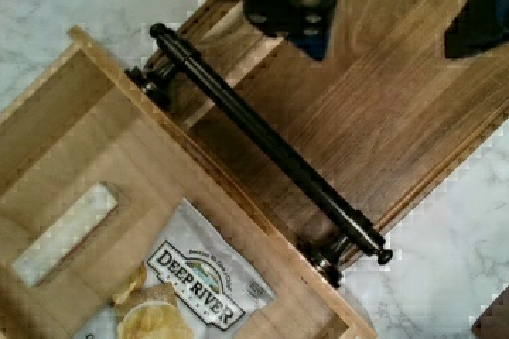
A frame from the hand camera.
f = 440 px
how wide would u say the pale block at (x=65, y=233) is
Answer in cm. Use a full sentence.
The true width of the pale block at (x=65, y=233) is 2.9 centimetres.
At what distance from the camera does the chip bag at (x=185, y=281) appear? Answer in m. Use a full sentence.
The z-distance from the camera to the chip bag at (x=185, y=281) is 0.403 metres.
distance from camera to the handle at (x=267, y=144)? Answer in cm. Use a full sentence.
From where the picture was taken, the handle at (x=267, y=144) is about 38.8 centimetres away.
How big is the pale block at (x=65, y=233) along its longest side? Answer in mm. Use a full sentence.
A ruler laid along the pale block at (x=65, y=233) would read about 114 millimetres.
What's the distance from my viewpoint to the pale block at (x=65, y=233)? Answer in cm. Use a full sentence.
The pale block at (x=65, y=233) lies at roughly 41.0 centimetres from the camera.
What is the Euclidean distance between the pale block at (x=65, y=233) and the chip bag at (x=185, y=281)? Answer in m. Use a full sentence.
The segment joining the pale block at (x=65, y=233) and the chip bag at (x=185, y=281) has a length of 0.122 metres.
